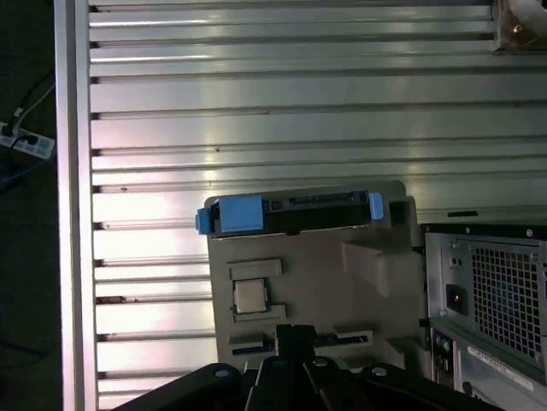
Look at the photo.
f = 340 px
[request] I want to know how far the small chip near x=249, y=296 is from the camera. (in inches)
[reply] 14 in
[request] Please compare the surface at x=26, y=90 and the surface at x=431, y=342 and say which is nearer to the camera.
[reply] The surface at x=431, y=342
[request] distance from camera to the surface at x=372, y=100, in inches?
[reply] 15 in
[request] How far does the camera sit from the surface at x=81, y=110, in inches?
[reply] 14 in
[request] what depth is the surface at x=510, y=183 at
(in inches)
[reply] 15 in
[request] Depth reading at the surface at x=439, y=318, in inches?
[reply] 14 in
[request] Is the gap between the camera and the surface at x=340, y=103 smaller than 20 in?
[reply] Yes
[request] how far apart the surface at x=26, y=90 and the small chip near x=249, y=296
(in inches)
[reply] 51 in
